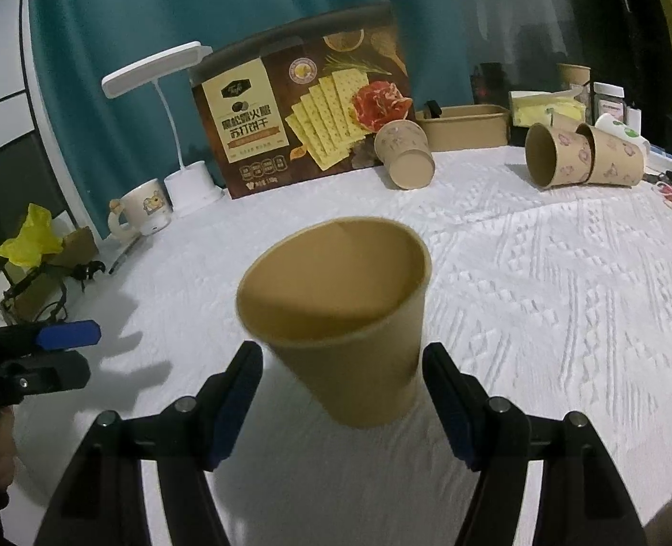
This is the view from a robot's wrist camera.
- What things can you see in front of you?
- I can see several paper cups, a mug, a white lamp, a cracker box, a brown tray and a few small containers.
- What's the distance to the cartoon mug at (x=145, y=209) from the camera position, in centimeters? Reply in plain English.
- It's roughly 48.9 centimetres from the lens.
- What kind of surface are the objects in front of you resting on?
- A white textured cloth
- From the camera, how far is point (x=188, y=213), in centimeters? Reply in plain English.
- The depth is 50.5 centimetres.
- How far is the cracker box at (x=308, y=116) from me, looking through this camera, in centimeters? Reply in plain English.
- Estimated at 40.0 centimetres.
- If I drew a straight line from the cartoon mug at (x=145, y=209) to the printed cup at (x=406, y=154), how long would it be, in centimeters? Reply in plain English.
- Around 49.6 centimetres.
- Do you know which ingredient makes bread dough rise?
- Yeast
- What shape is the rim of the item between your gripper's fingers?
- Round, slightly oval from here
